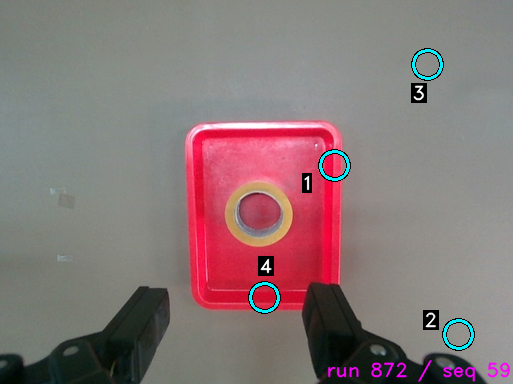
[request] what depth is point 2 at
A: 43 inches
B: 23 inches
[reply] B
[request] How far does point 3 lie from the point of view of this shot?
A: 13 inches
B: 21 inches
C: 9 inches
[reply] B
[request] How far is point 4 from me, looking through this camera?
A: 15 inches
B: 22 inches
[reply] B
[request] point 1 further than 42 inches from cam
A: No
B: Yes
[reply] A
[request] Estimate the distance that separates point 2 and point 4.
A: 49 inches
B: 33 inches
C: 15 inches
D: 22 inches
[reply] C
